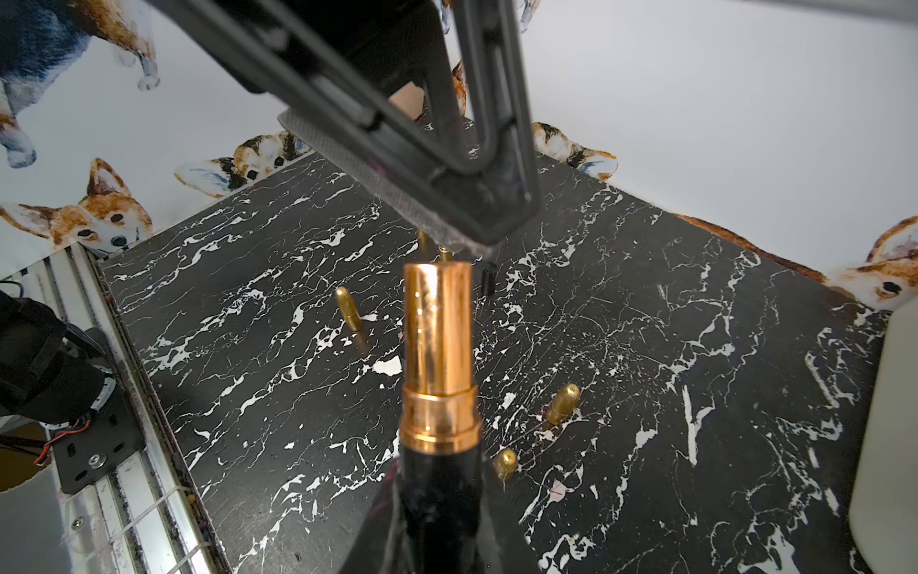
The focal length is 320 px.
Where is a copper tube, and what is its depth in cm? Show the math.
Pixel: (451, 385)
Endpoints: (405, 358), (472, 358)
Size in pixels = 472 - 405 = 67 px
Physical size ≈ 1.4 cm
Distance = focal length · physical size / size in pixels = 320 · 1.4 / 67 = 6.7 cm
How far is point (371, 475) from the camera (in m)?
0.321
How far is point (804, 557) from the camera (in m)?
0.274
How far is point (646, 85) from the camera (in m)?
0.479
